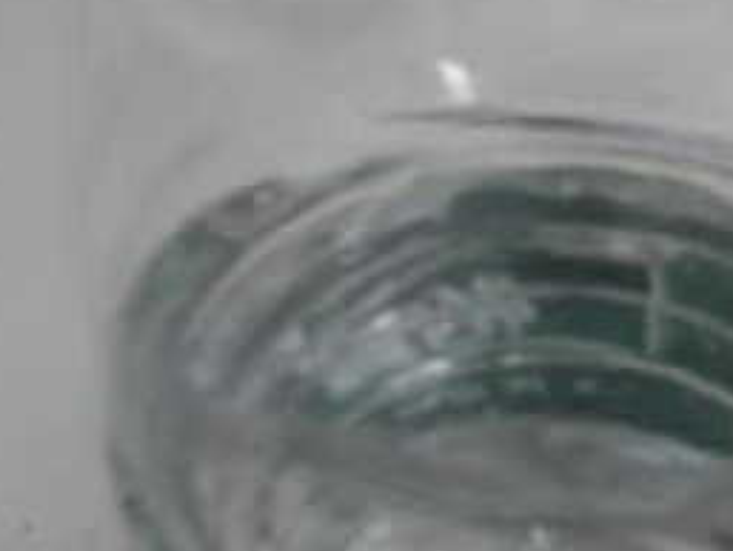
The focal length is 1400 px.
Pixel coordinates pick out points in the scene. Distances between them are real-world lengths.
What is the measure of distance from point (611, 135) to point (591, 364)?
0.272 feet

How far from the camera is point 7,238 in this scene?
0.854 ft

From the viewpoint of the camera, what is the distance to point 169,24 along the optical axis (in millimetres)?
336

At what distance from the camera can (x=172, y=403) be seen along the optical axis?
0.709 ft

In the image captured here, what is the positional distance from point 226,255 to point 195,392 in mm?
39

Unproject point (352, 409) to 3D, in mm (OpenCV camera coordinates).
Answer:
(-2, 19, 200)

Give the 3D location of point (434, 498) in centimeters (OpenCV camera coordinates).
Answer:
(0.9, 2.8, 17.7)

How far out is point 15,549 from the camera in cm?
19.5

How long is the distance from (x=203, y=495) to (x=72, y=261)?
72mm

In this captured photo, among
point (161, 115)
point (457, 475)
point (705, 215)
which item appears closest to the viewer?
point (457, 475)

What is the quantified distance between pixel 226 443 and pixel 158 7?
16.8 cm

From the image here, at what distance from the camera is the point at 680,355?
0.204 meters

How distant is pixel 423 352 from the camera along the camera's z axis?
0.684 ft

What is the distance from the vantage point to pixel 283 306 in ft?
0.760

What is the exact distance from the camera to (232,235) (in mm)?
255

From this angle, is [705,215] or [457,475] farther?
[705,215]

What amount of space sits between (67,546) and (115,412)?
0.028 m

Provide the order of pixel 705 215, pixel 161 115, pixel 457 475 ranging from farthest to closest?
pixel 161 115, pixel 705 215, pixel 457 475

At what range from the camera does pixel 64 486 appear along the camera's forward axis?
205 mm

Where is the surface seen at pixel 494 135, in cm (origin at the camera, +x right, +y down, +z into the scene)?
(2.5, -2.8, 27.6)

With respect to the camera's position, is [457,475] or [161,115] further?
[161,115]

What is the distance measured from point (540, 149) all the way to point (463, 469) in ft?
0.327
